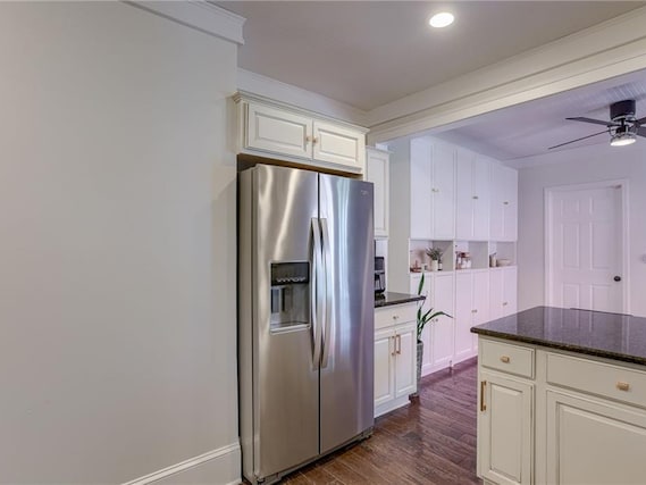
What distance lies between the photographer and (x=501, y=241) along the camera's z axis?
4.76 metres

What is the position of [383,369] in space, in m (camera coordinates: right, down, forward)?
(0.50, 1.04, 2.82)

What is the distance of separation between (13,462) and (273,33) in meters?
2.53

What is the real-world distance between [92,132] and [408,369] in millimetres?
2823

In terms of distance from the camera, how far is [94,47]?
1679 millimetres

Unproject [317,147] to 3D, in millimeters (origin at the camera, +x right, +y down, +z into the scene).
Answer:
(-36, -665, 2418)

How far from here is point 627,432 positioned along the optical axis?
4.69 ft

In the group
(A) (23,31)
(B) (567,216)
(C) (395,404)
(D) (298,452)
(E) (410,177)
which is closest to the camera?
(A) (23,31)

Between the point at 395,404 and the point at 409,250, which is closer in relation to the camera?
the point at 395,404

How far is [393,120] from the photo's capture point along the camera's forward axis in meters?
3.13

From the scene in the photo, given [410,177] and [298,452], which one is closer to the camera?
[298,452]

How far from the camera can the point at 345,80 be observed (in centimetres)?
276

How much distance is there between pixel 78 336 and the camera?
5.32ft

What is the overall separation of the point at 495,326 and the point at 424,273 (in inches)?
67.7

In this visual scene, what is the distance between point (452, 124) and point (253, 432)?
2.59 metres

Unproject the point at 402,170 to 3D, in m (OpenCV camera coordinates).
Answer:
(0.83, -0.74, 3.55)

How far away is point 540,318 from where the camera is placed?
2042 millimetres

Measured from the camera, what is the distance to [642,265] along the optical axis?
155 inches

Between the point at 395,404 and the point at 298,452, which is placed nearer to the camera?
the point at 298,452

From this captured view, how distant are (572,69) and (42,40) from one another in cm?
283

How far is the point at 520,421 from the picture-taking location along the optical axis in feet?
5.69

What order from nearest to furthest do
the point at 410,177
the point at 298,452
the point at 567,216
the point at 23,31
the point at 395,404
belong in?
the point at 23,31
the point at 298,452
the point at 395,404
the point at 410,177
the point at 567,216

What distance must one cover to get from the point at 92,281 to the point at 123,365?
0.44 metres
